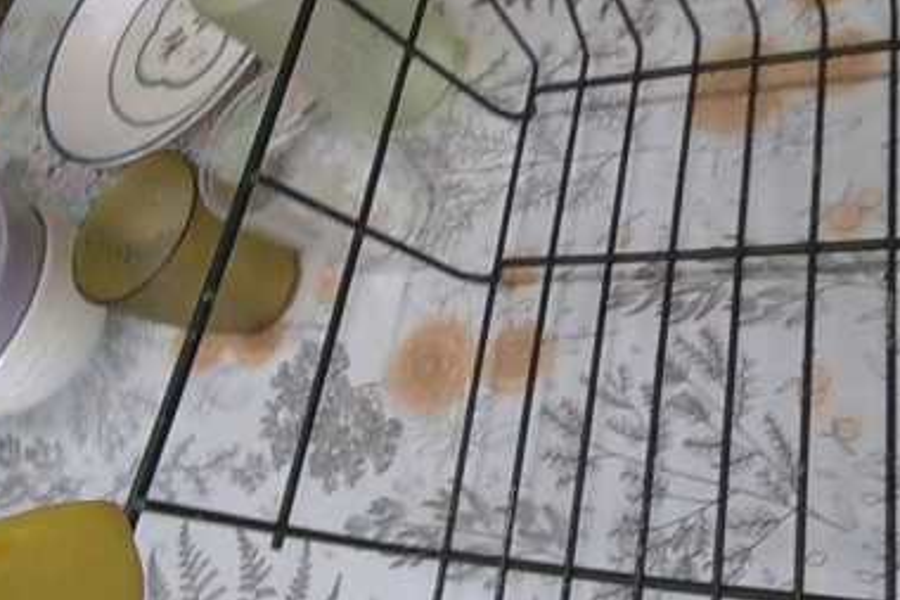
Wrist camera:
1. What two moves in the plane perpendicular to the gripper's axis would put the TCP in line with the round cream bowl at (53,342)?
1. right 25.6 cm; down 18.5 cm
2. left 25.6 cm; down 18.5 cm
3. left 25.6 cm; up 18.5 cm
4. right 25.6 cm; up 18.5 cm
2
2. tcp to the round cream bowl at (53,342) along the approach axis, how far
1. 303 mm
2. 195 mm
1
